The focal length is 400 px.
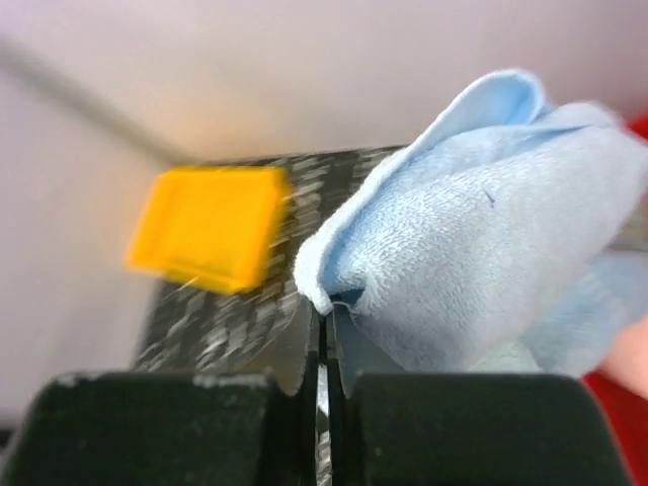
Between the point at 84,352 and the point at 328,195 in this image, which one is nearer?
the point at 328,195

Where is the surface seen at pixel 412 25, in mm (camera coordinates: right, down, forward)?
(103, -269, 478)

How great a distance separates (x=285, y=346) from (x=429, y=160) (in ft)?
0.300

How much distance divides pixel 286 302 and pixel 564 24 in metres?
0.583

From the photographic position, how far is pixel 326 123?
0.732 metres

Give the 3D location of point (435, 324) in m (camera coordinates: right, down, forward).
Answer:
(0.035, 0.025, 0.130)

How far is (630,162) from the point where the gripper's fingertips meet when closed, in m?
0.145

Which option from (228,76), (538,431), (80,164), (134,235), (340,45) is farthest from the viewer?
(134,235)

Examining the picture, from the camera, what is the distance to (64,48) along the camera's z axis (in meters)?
0.698

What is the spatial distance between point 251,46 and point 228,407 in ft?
2.076

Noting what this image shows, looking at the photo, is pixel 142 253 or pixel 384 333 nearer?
pixel 384 333

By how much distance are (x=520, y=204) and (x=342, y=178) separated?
2.129 feet

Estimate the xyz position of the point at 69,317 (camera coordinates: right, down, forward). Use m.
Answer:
(-0.537, 0.145, 0.815)

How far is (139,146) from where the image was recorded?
90.8cm

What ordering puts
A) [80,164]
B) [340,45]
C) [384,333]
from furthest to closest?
[80,164]
[340,45]
[384,333]

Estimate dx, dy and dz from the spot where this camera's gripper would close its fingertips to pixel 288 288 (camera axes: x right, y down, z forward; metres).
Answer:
(-0.075, 0.058, 0.611)

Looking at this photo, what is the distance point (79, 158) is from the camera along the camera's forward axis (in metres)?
0.803

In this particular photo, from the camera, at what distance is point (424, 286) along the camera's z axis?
0.129 m

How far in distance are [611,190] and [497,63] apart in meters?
0.409

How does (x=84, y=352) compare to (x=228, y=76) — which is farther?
(x=84, y=352)

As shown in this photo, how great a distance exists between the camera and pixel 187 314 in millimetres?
882

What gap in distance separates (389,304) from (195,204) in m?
0.922

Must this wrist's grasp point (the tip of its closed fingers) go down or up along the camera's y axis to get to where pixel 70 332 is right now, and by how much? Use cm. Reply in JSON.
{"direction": "down", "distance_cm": 15.8}

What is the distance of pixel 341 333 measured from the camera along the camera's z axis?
10.1 cm

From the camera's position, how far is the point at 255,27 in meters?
0.543

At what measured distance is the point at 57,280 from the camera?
79.0 cm

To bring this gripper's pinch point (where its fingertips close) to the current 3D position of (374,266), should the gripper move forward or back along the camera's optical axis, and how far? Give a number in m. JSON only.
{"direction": "back", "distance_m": 0.024}
